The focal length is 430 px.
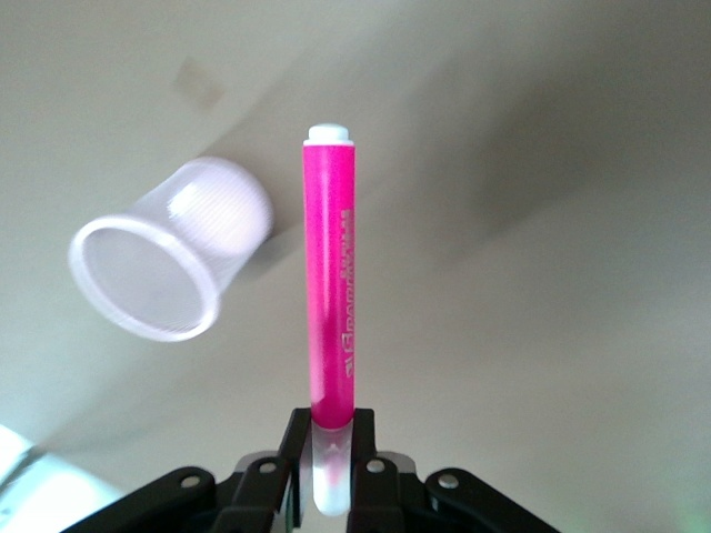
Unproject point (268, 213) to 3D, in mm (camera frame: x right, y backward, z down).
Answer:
(-64, -304, -41)

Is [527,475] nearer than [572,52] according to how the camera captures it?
No

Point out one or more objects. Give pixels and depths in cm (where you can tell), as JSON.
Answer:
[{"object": "translucent pale pink plastic cup", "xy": [168, 255]}, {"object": "magenta-pink felt marker", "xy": [330, 301], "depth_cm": 13.1}]

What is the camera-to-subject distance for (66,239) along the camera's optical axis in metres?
0.37

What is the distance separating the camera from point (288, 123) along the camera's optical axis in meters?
0.27

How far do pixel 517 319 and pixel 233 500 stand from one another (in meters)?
0.27

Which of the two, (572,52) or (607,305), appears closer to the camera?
(572,52)

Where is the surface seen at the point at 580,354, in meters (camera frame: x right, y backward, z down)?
(0.173, -0.334, 0.065)

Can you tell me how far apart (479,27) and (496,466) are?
41.4 cm

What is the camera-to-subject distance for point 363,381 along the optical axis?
1.337 ft

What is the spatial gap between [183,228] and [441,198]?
0.518ft

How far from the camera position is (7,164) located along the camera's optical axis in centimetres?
33.3

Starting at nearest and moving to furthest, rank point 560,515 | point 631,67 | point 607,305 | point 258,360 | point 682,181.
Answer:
point 631,67
point 682,181
point 607,305
point 258,360
point 560,515

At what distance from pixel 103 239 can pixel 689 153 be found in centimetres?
33.3

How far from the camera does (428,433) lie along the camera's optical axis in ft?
1.44

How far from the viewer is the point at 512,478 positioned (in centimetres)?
45.8

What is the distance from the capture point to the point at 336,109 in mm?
255

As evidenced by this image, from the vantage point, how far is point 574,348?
1.084ft
